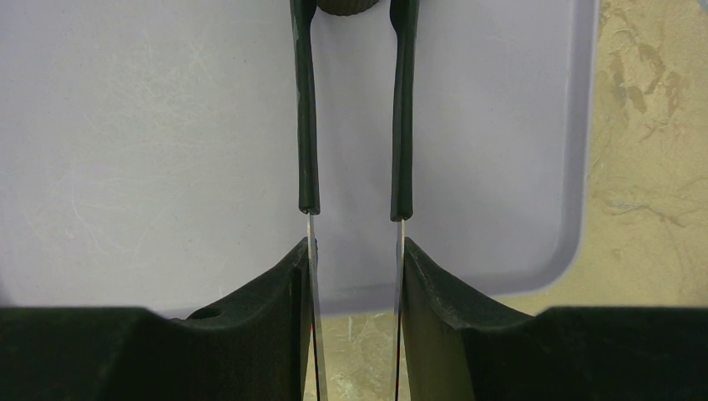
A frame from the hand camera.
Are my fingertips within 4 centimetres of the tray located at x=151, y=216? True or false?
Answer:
false
